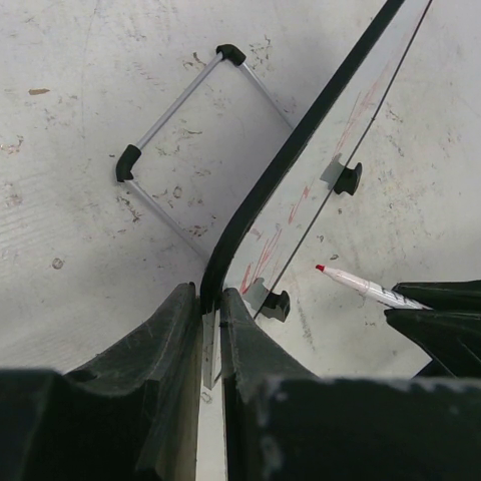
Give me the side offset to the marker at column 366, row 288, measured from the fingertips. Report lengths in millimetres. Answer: 91 millimetres to the right
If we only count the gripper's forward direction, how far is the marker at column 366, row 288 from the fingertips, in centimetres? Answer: 6.8 centimetres
